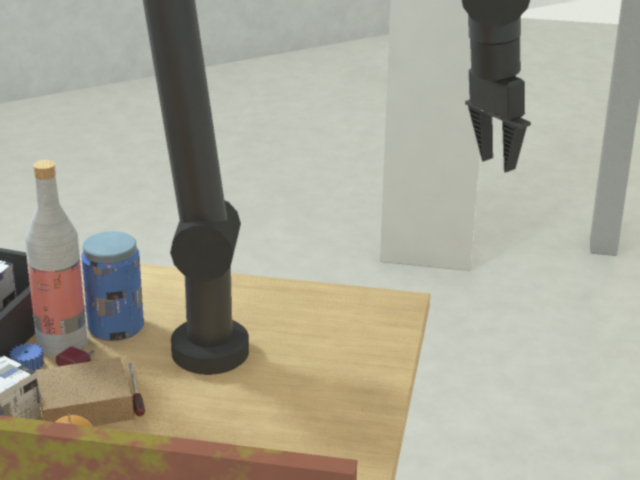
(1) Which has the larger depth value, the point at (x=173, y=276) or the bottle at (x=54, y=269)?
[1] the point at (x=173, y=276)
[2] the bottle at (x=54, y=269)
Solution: [1]
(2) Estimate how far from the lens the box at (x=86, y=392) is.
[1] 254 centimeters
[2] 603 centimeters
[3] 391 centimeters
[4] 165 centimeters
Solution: [4]
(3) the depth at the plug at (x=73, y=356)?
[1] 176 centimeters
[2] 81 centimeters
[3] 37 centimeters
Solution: [1]
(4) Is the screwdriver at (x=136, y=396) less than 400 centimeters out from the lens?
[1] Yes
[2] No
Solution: [1]
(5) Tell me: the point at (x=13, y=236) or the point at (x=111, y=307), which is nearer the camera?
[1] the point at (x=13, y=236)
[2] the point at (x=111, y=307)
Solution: [2]
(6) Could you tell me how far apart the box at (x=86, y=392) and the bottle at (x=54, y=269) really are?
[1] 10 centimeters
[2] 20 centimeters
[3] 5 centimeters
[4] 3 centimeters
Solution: [2]
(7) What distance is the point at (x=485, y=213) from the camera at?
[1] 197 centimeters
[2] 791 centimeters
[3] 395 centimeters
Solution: [3]
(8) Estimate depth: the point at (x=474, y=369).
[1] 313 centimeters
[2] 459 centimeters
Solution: [1]
